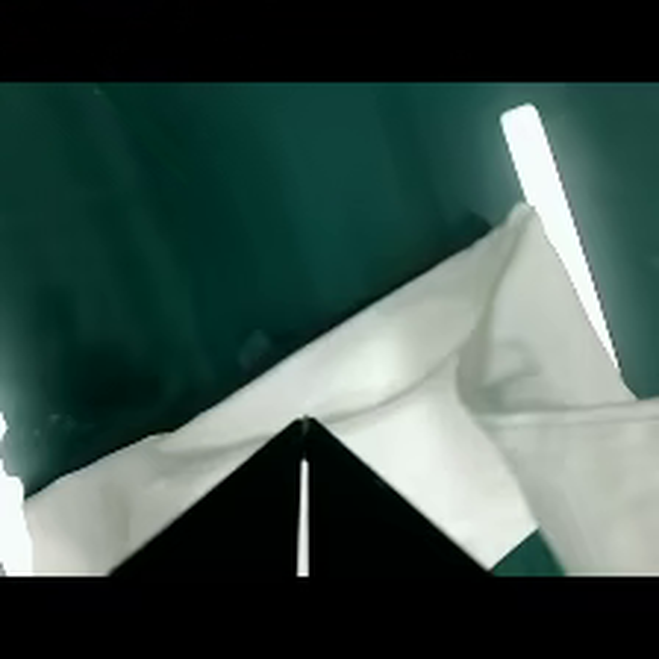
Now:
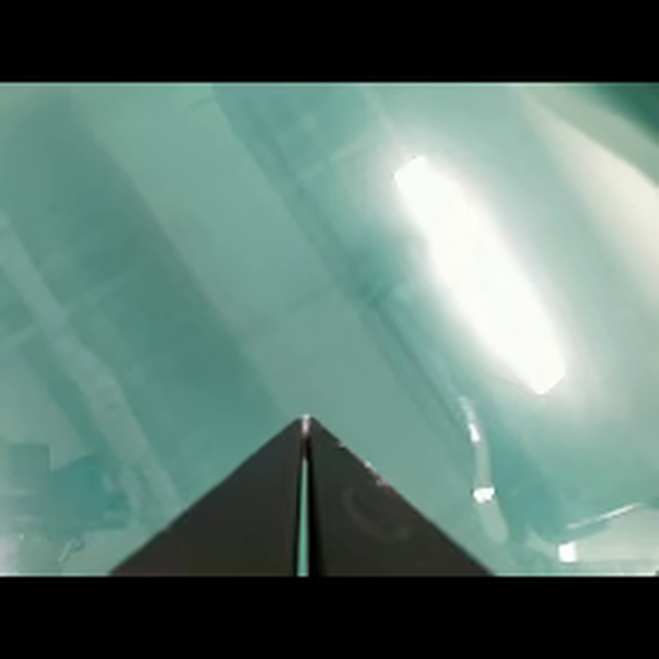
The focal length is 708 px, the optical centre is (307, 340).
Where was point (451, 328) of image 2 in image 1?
out of view
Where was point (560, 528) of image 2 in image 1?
out of view
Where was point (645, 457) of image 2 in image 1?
out of view
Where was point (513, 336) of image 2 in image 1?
out of view
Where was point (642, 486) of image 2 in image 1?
out of view
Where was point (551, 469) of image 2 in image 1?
out of view
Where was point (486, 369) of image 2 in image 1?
out of view
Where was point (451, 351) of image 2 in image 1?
out of view
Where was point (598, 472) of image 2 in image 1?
out of view
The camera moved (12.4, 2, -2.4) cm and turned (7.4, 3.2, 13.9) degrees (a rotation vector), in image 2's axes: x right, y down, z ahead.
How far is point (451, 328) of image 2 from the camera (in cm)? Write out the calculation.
In image 1: out of view, so can't triangulate
Estimated depth ≈ 55.7 cm
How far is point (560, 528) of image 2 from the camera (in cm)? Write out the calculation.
In image 1: out of view, so can't triangulate
Estimated depth ≈ 55.4 cm
